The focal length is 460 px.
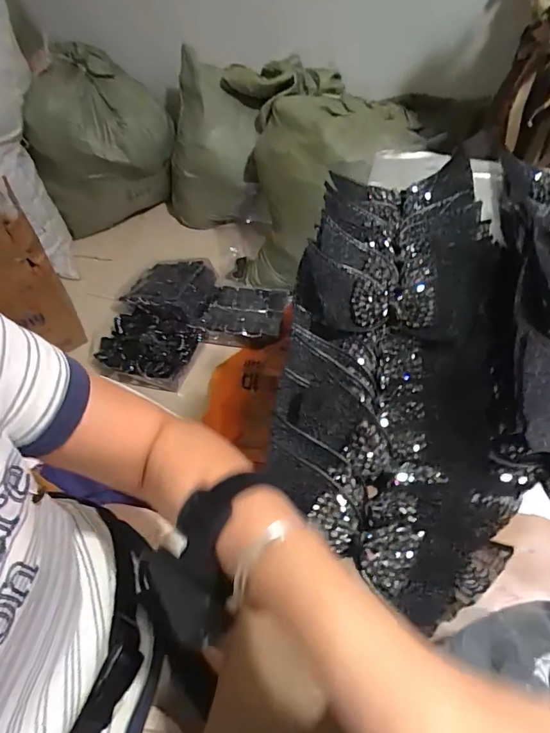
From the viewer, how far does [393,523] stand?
0.40 meters

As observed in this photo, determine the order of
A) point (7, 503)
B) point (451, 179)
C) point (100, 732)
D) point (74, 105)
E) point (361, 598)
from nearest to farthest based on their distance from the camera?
point (361, 598), point (7, 503), point (100, 732), point (451, 179), point (74, 105)

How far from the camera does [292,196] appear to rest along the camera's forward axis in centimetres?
133.6

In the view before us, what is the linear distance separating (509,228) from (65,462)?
0.50 m

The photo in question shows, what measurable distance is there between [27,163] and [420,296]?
142.7cm

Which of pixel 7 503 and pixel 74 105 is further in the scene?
pixel 74 105

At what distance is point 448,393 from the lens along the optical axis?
0.44 meters

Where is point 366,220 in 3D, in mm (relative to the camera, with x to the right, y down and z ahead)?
(117, -186, 585)

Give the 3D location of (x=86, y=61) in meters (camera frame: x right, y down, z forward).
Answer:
(-0.588, -0.955, 1.438)

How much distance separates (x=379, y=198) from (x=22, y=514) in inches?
22.68

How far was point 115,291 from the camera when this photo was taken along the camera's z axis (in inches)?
60.46

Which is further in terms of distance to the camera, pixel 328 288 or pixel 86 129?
pixel 86 129

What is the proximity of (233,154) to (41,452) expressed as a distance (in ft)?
5.14

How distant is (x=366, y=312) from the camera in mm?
509

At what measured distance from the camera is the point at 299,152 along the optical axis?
4.122 ft

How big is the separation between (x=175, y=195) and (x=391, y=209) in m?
1.21

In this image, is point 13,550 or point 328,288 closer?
point 13,550

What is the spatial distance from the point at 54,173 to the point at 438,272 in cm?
140.0

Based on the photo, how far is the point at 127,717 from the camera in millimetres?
397

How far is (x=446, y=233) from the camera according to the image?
57.7 cm

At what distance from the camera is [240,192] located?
1503 millimetres

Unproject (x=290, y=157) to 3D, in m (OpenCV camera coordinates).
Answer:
(0.042, -0.584, 1.286)

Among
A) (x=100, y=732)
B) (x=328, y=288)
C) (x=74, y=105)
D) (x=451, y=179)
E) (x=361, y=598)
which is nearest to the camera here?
(x=361, y=598)
